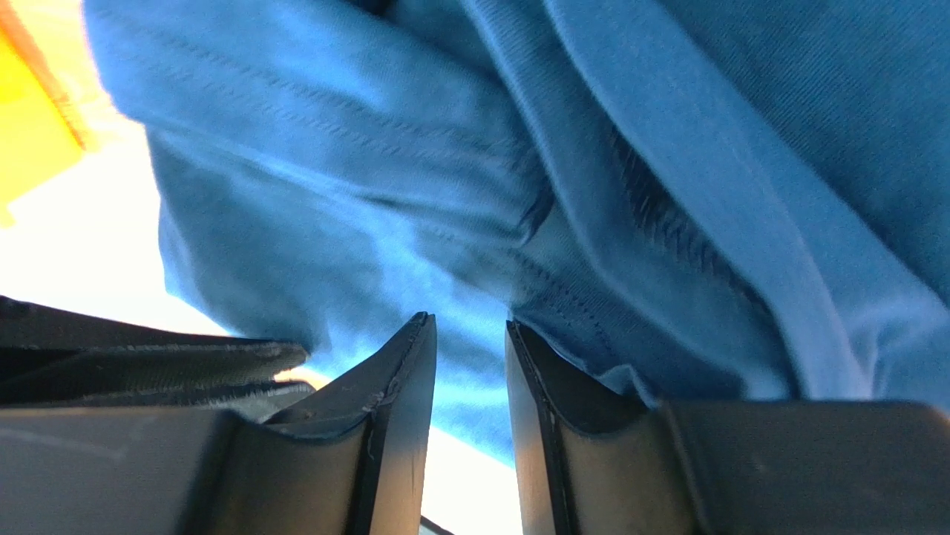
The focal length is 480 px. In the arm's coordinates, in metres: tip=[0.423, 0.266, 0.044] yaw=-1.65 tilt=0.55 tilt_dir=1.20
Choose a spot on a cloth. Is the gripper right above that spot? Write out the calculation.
Cloth: pixel (367, 136)
Spot straight below the gripper: (469, 317)
Error right in the image ~ -0.021 m
Error up in the image ~ 0.061 m
Image right, in the arm's axes = (cos(yaw), sin(yaw)) = (cos(-1.65), sin(-1.65)) = (-0.079, -0.997)
Image up, in the arm's axes = (-sin(yaw), cos(yaw)) = (0.997, -0.079)
Move = error right * image right + error up * image up = -0.021 * (-0.079, -0.997) + 0.061 * (0.997, -0.079) = (0.062, 0.016) m
Goal = tip + move = (0.423, 0.266) + (0.062, 0.016) = (0.485, 0.282) m
Length of the move = sqrt(0.062**2 + 0.016**2) = 0.064 m
Lined up (within 0.02 m)? 0.064 >= 0.02, so no
